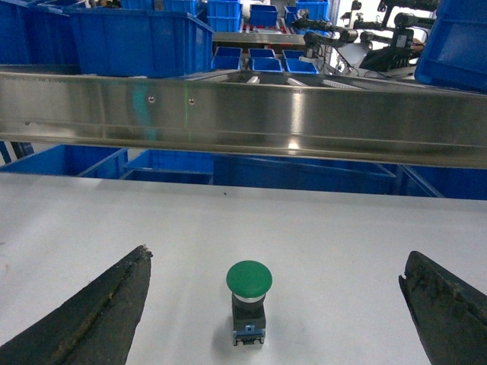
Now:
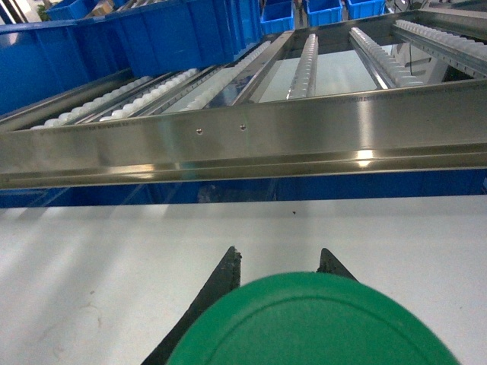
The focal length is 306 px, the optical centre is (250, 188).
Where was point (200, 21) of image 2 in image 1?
[158, 36]
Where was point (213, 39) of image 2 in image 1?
[168, 54]
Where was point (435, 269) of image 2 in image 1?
[337, 238]
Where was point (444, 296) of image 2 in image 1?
[342, 255]
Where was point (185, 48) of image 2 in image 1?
[139, 56]
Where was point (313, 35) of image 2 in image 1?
[256, 77]
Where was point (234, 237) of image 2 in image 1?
[165, 207]
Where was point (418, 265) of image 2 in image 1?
[325, 235]
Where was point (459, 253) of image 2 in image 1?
[355, 229]
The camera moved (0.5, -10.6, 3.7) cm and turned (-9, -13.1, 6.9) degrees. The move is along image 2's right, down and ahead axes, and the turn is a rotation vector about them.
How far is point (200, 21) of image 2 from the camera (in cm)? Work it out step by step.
Match in image 1: (158, 36)
Lens distortion: small
Corrected for the turn = (158, 36) rotated by (9, 13.1, -6.9) degrees = (205, -11)
Parallax in y = -11 − 21 = -32 px
Pixels from centre = -11 − 188 = -199 px
Depth = (focal length × move down − pixels from centre × move ahead) / parallax = (306 × (-10.6) − (-199) × 3.7) / (-32) = (-3243.6 − (-736.3)) / (-32) = -2507.3 / (-32) = 78.4 cm
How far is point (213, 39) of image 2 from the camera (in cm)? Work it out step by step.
Match in image 1: (168, 54)
Lens distortion: small
Corrected for the turn = (168, 54) rotated by (9, 13.1, -6.9) degrees = (217, 7)
Parallax in y = 7 − 39 = -32 px
Pixels from centre = 7 − 188 = -181 px
Depth = (focal length × move down − pixels from centre × move ahead) / parallax = (306 × (-10.6) − (-181) × 3.7) / (-32) = (-3243.6 − (-669.7)) / (-32) = -2573.9 / (-32) = 80.4 cm
